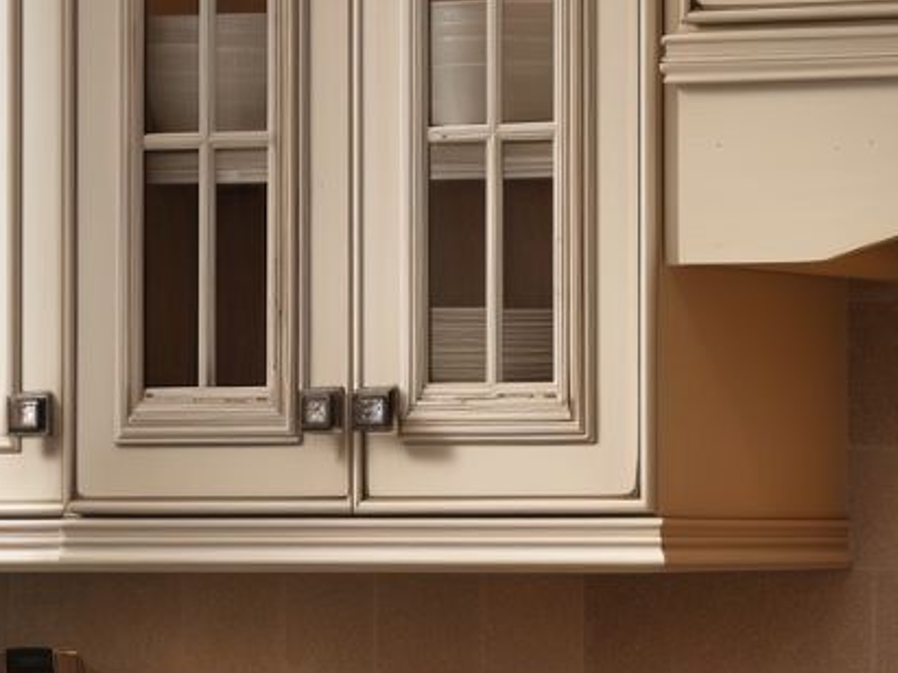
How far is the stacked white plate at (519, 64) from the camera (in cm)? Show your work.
Edge pixels: (484, 0), (484, 126)
True size ≈ 10.0 cm
Apparent size = 126 - 0 = 126 px
Focal length ≈ 4380 px
Distance from the camera = focal length * true size / apparent size = 4380 * 10.0 / 126 = 347.6 cm
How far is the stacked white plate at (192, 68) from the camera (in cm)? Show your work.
Edge pixels: (145, 73), (268, 73)
True size ≈ 9.9 cm
Apparent size = 268 - 145 = 123 px
Distance from the camera = focal length * true size / apparent size = 4380 * 9.9 / 123 = 352.5 cm
